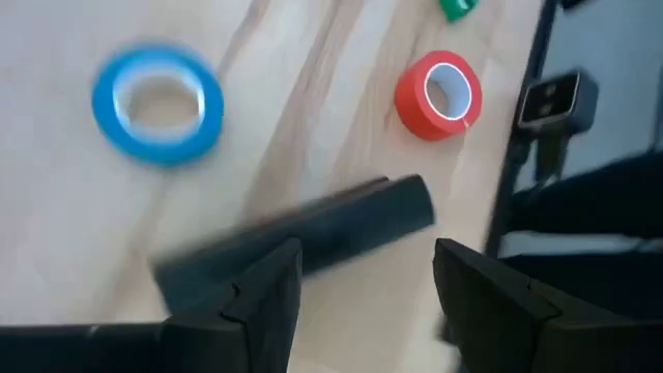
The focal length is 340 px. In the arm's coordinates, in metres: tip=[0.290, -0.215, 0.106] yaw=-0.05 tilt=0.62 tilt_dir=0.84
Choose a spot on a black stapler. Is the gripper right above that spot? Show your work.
Black stapler: pixel (310, 233)
Going straight down, the gripper lands at: (280, 240)
Gap right in the picture ~ 0.005 m
Gap up in the picture ~ 0.005 m
Picture right, in the arm's axes = (cos(yaw), sin(yaw)) = (cos(-0.05), sin(-0.05)) = (0.999, -0.050)
Picture up, in the arm's axes = (-sin(yaw), cos(yaw)) = (0.050, 0.999)
Move = gap right * picture right + gap up * picture up = 0.005 * (0.999, -0.050) + 0.005 * (0.050, 0.999) = (0.005, 0.005) m
New position = tip + move = (0.290, -0.215) + (0.005, 0.005) = (0.295, -0.210) m
Length of the move = sqrt(0.005**2 + 0.005**2) = 0.007 m
Lined up (within 0.02 m)? 0.007 < 0.02, so yes
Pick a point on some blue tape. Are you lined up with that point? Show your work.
Blue tape: pixel (156, 102)
Going straight down, the gripper lands at: (280, 240)
Gap right in the picture ~ -0.073 m
Gap up in the picture ~ 0.079 m
Picture right, in the arm's axes = (cos(yaw), sin(yaw)) = (cos(-0.05), sin(-0.05)) = (0.999, -0.050)
Picture up, in the arm's axes = (-sin(yaw), cos(yaw)) = (0.050, 0.999)
Move = gap right * picture right + gap up * picture up = -0.073 * (0.999, -0.050) + 0.079 * (0.050, 0.999) = (-0.069, 0.083) m
New position = tip + move = (0.290, -0.215) + (-0.069, 0.083) = (0.221, -0.132) m
Length of the move = sqrt((-0.069)**2 + 0.083**2) = 0.108 m
Lined up (within 0.02 m)? 0.108 >= 0.02, so no
